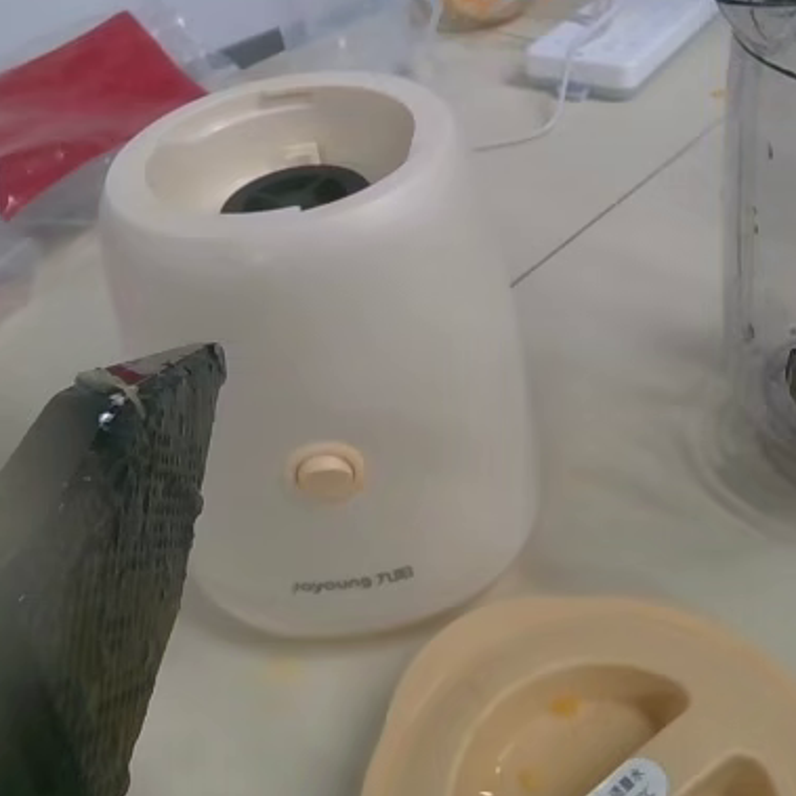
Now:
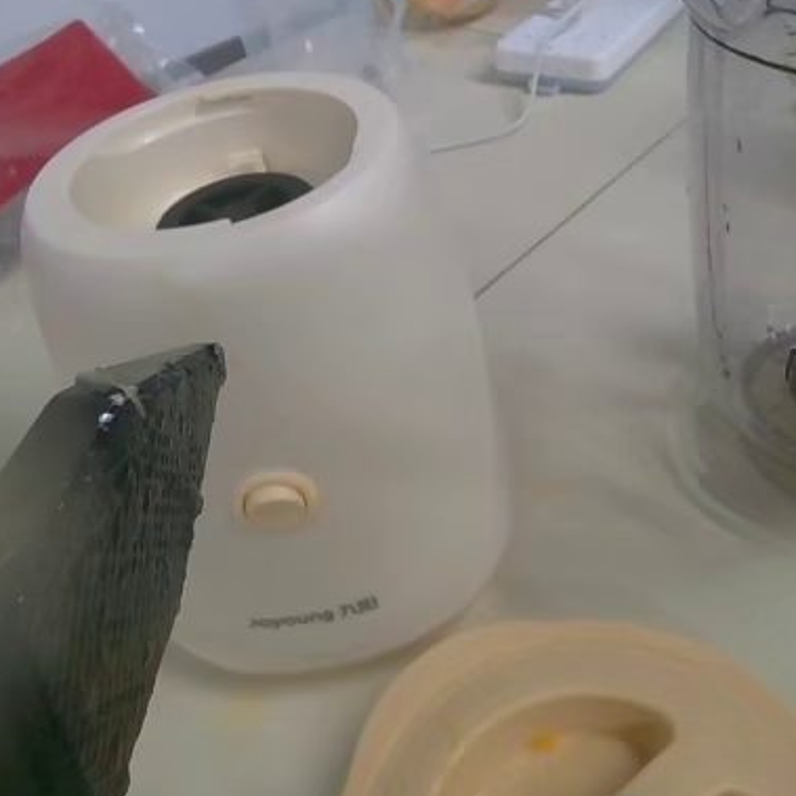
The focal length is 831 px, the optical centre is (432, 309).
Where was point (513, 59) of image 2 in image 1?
[543, 64]
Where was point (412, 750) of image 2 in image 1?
[443, 709]
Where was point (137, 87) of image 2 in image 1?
[179, 76]
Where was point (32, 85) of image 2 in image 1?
[80, 72]
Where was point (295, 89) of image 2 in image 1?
[352, 87]
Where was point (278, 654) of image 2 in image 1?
[315, 618]
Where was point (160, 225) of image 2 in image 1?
[224, 210]
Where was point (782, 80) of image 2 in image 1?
out of view
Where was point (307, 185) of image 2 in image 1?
[363, 178]
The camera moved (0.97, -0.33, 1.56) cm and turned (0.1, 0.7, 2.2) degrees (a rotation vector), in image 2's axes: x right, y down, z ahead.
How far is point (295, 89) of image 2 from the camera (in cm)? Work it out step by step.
Same point in image 1: (352, 87)
Lens distortion: small
Corrected for the turn = (352, 87) rotated by (-0.1, -0.7, -2.2) degrees = (333, 92)
Parallax in x = 333 - 295 = 38 px
Pixels from centre = 333 - 432 = -99 px
Depth = (focal length * move right - pixels from centre * move ahead) / parallax = (831 * 0.97 - (-99) * 1.56) / 38 = (806.07 - (-154.44)) / 38 = 960.51 / 38 = 25.3 cm
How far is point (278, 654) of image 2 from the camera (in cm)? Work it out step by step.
Same point in image 1: (315, 618)
Lens distortion: small
Corrected for the turn = (315, 618) rotated by (-0.1, -0.7, -2.2) degrees = (317, 625)
Parallax in x = 317 - 278 = 39 px
Pixels from centre = 317 - 432 = -115 px
Depth = (focal length * move right - pixels from centre * move ahead) / parallax = (831 * 0.97 - (-115) * 1.56) / 39 = (806.07 - (-179.4)) / 39 = 985.47 / 39 = 25.3 cm
